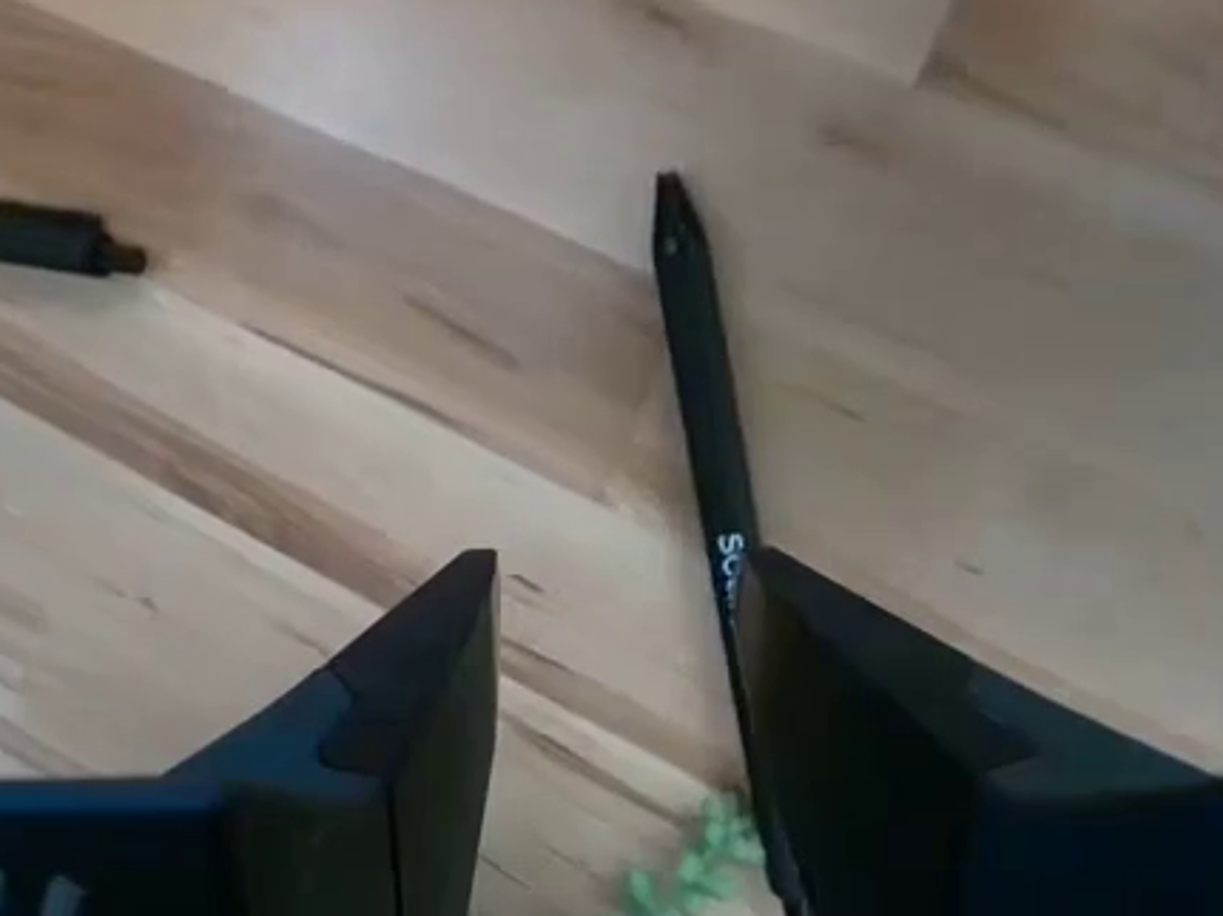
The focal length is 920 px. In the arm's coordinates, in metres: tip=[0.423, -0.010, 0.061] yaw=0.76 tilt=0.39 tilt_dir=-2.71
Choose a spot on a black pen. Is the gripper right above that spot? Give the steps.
Black pen: at (709, 485)
Where the gripper would land: (720, 462)
Error right in the picture ≈ -0.001 m
Error up in the picture ≈ -0.004 m
Picture right, in the arm's axes = (cos(yaw), sin(yaw)) = (cos(0.76), sin(0.76)) = (0.725, 0.689)
Picture up, in the arm's axes = (-sin(yaw), cos(yaw)) = (-0.689, 0.725)
Move = error right · picture right + error up · picture up = -0.001 · (0.725, 0.689) + (-0.004) · (-0.689, 0.725) = (0.002, -0.004) m
New position = tip + move = (0.423, -0.010) + (0.002, -0.004) = (0.425, -0.014) m
Length of the move = √(0.002² + (-0.004)²) = 0.004 m
Lined up (within 0.02 m)? 0.004 < 0.02, so yes
